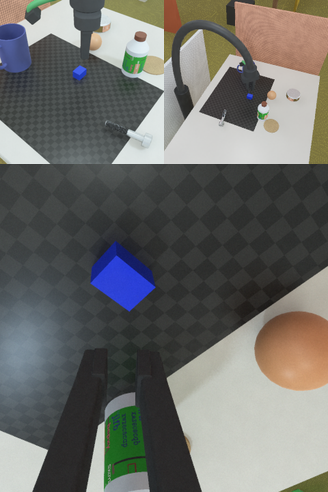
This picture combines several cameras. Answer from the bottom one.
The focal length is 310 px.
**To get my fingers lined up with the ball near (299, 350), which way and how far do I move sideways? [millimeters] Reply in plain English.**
The lateral offset of the ball near (299, 350) from the gripper fingertips is 112 mm to the right.

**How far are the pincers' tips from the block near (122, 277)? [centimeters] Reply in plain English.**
The block near (122, 277) lies roughly 6.0 cm from the fingertips.

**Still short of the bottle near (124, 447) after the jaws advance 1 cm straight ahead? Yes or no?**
yes

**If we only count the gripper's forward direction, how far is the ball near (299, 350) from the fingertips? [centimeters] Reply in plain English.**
In the gripper's forward direction, the gap from the tips to the ball near (299, 350) measures 3.8 cm.

